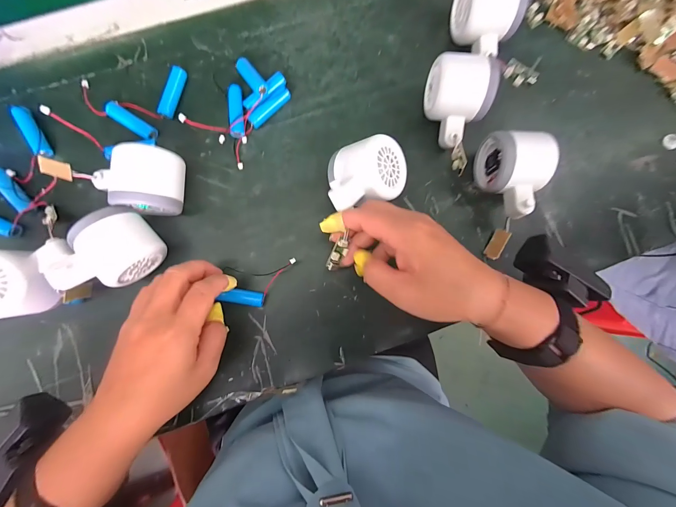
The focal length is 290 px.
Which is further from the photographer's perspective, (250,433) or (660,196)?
(660,196)

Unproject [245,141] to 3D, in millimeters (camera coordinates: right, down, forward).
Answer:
(-99, -120, 313)

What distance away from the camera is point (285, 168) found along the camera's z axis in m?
0.315

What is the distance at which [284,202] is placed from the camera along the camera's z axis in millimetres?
313

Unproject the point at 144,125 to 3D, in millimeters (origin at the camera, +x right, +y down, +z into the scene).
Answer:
(-199, -131, 300)

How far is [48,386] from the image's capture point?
11.48 inches

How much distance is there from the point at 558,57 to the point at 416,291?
34.2cm

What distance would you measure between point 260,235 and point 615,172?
40.5 centimetres

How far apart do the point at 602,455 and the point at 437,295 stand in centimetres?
16.7

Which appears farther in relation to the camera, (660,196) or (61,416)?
(660,196)

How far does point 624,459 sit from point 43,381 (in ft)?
1.635

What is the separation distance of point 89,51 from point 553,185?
51.6 cm

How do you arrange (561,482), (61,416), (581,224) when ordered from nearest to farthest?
(561,482) → (61,416) → (581,224)

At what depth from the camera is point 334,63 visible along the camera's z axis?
1.057ft

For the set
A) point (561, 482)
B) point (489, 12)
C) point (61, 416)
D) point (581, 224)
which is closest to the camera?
point (561, 482)

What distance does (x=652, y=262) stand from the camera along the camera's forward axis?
1.678ft

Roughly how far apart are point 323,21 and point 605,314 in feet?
2.606

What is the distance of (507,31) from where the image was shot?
0.298 m

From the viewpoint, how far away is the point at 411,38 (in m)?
0.328

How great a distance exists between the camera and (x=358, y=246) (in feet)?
0.873

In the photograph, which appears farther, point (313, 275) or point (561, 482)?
point (313, 275)

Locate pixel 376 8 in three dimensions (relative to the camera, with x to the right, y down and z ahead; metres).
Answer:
(0.043, -0.274, 0.326)

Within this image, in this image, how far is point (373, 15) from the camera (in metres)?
0.326
